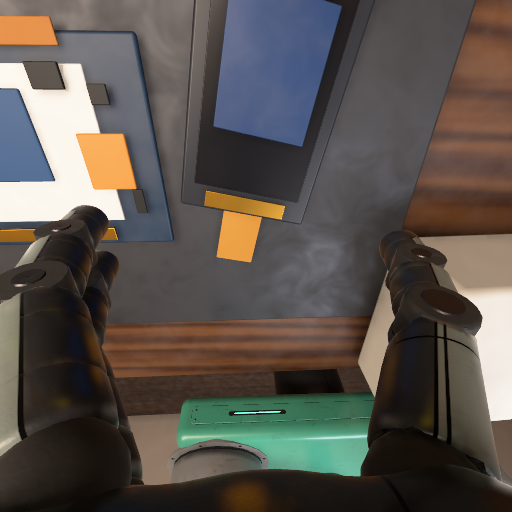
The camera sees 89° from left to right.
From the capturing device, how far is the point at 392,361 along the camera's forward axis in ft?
0.216

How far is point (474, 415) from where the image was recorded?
0.165 ft

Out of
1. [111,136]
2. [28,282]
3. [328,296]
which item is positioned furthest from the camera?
[328,296]

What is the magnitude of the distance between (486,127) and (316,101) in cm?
21.8

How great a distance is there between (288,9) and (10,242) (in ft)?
1.374

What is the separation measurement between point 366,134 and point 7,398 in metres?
0.347

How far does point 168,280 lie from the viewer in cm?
39.3

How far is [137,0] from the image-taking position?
232 millimetres

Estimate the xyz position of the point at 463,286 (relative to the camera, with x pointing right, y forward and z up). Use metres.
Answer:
(0.217, 0.271, -0.032)

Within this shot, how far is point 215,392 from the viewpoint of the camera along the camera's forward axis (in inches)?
72.31

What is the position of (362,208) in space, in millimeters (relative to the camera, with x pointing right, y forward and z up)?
(142, 346, 63)

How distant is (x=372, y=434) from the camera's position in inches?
2.16

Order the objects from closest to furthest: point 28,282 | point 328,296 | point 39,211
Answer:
point 28,282 < point 39,211 < point 328,296

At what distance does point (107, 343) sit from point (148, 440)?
1804mm

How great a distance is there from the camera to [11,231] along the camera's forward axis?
1.070ft

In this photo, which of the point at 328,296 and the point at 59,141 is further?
the point at 328,296

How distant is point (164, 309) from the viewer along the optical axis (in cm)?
42.3

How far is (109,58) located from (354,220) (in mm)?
326

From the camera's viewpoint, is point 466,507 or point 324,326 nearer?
point 466,507

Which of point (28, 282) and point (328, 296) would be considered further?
point (328, 296)

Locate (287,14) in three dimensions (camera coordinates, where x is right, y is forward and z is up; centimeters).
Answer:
(2.8, 23.2, 21.6)

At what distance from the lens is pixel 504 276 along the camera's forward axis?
285mm

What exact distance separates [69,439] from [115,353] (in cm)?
53.7
